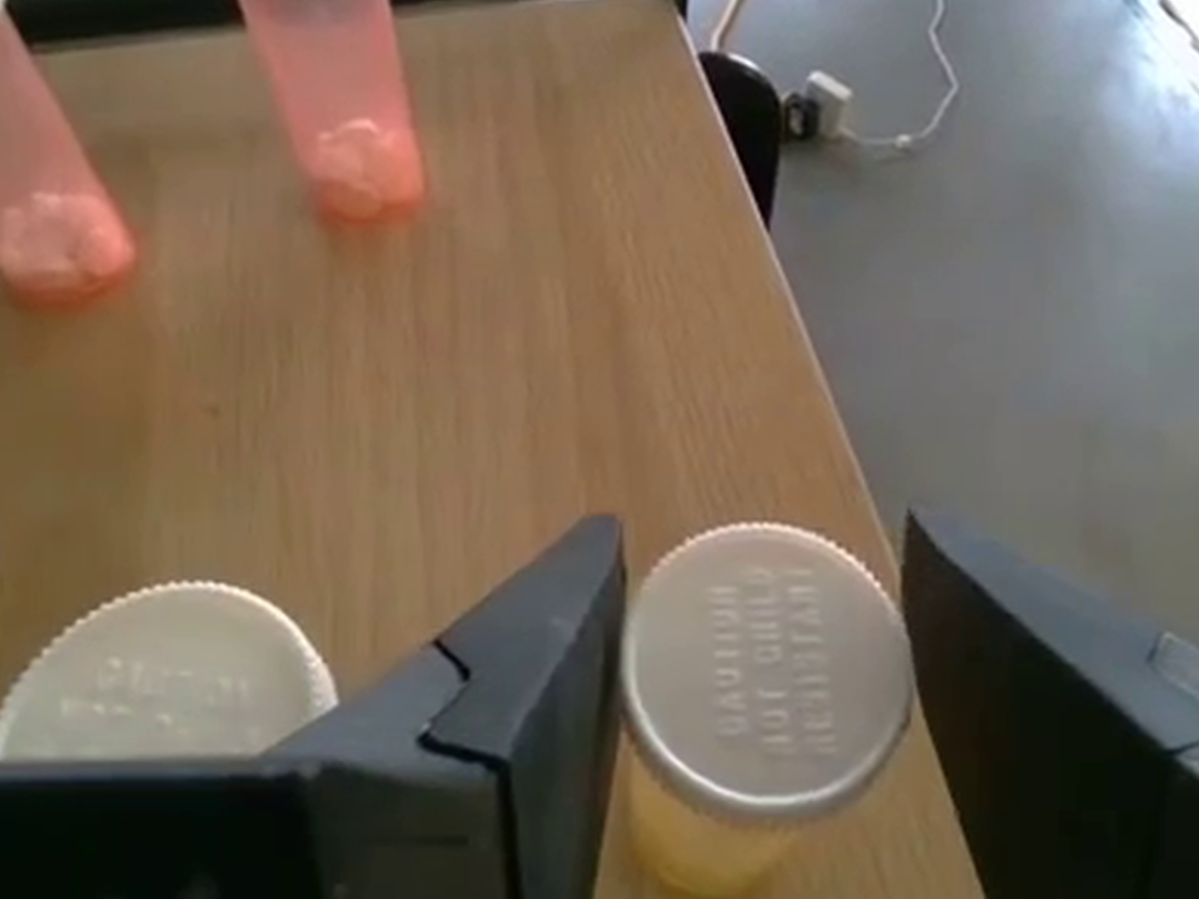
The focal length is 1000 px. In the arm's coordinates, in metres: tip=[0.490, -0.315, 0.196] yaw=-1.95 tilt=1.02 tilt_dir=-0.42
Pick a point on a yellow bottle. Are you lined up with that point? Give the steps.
Yellow bottle: pixel (765, 682)
Spot straight below the gripper: (735, 693)
Offset right in the picture ~ -0.004 m
Offset up in the picture ~ -0.021 m
Picture right, in the arm's axes = (cos(yaw), sin(yaw)) = (cos(-1.95), sin(-1.95)) = (-0.370, -0.929)
Picture up, in the arm's axes = (-sin(yaw), cos(yaw)) = (0.929, -0.370)
Move = offset right * picture right + offset up * picture up = -0.004 * (-0.370, -0.929) + (-0.021) * (0.929, -0.370) = (-0.018, 0.011) m
Goal = tip + move = (0.490, -0.315) + (-0.018, 0.011) = (0.472, -0.304) m
Length of the move = sqrt((-0.018)**2 + 0.011**2) = 0.021 m
Lined up (within 0.02 m)? 0.021 >= 0.02, so no
